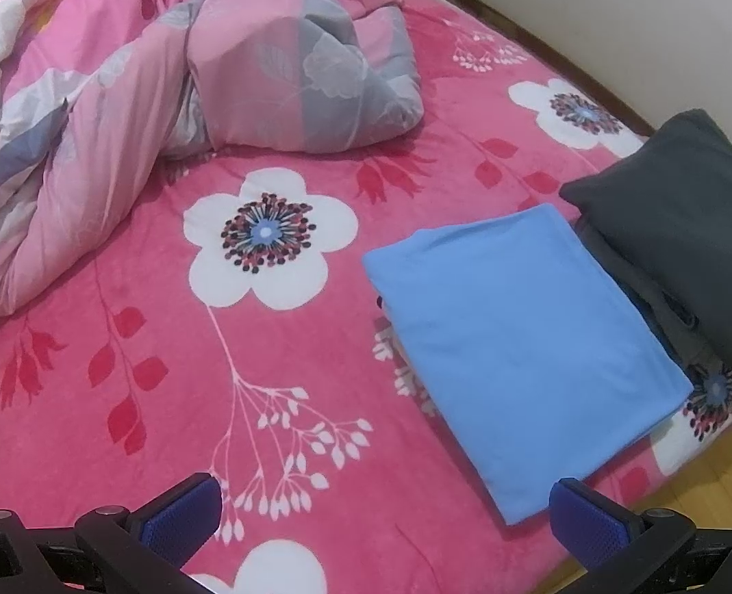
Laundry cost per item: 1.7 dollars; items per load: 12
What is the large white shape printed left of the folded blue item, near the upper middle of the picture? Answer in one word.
Flower
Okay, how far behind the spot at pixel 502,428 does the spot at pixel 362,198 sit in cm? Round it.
28
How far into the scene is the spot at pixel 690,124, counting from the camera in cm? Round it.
54
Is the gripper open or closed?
It is open.
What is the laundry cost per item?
1.7 dollars
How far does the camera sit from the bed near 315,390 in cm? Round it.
56
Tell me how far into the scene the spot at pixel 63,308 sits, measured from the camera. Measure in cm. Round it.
65
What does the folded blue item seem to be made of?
It seems to be made of soft fabric.
